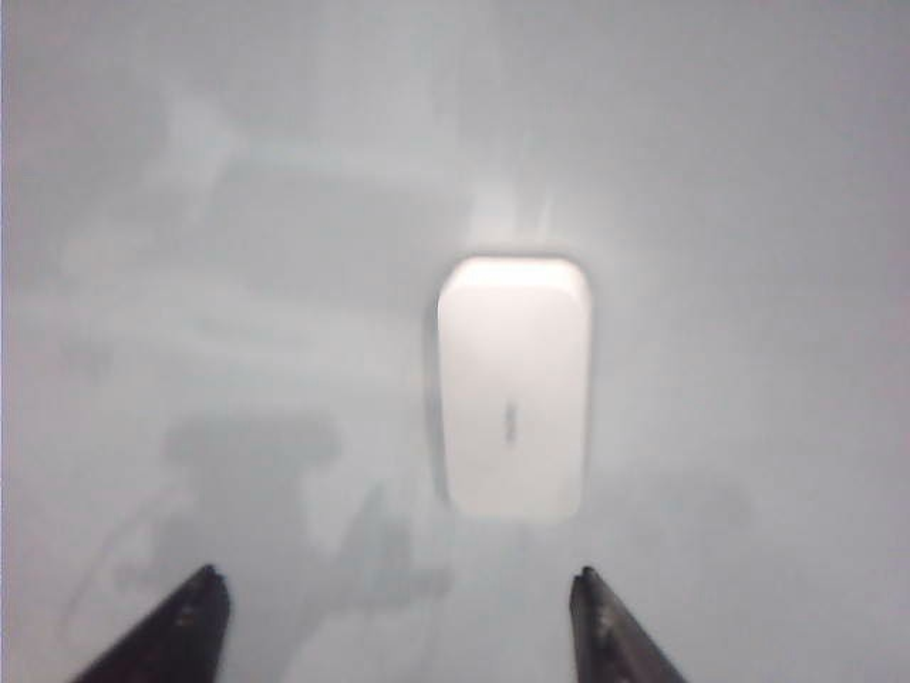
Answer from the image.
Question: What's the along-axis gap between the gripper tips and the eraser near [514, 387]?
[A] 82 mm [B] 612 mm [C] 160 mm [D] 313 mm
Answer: [C]

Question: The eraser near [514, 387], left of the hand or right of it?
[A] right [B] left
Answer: [A]

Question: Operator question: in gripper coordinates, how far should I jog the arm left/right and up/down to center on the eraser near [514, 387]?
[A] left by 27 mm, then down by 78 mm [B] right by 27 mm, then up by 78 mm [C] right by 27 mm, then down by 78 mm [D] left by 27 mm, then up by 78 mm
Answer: [C]

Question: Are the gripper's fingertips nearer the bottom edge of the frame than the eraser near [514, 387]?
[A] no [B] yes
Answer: [B]

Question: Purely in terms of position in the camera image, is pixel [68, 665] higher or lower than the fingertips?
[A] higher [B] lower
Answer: [B]

